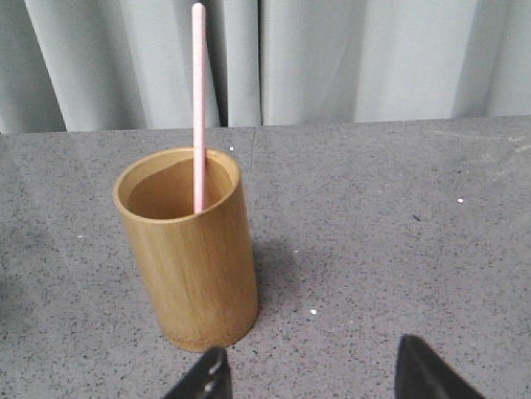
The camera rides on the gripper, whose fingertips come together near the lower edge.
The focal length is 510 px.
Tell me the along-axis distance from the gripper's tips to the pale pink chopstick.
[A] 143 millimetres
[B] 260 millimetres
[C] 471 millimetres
B
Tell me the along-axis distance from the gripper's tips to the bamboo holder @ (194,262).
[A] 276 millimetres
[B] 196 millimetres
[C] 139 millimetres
B
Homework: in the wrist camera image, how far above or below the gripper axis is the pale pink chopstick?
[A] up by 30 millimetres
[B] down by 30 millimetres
A
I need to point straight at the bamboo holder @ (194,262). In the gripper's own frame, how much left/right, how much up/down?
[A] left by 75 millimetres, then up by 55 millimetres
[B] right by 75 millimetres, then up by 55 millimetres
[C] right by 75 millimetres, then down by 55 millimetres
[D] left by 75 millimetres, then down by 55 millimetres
D
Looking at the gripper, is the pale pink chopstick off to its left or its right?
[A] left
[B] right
A
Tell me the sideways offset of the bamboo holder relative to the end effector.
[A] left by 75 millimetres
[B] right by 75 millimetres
A
